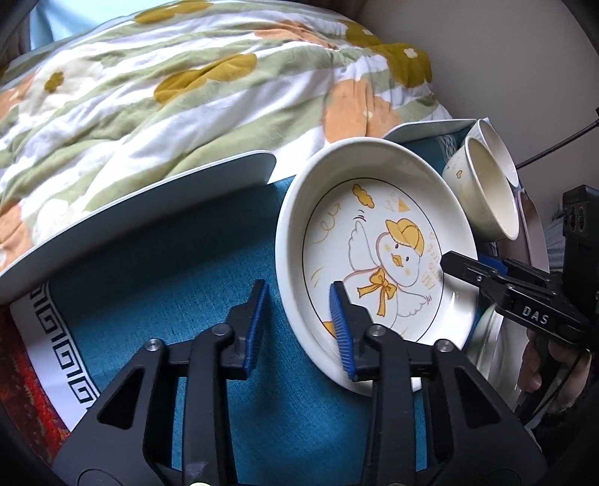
Which is closer: pixel (211, 167), pixel (316, 309)?
=> pixel (211, 167)
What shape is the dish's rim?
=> Round.
From this vantage point, how far off is the flowered quilt at pixel (187, 94) (centimetres)? Round it. Just the number.
=> 30
how much further back is the yellow duck drawing at pixel (389, 247) compared to the teal cloth at pixel (169, 284)
(Unit: centimetres) Round it. Just the number.
=> 5
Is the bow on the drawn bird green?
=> No, it's orange-yellow.
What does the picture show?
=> A gripper reaches toward a white dish decorated with a cartoon bird, with cups, a blue cloth and flowery bedding nearby.
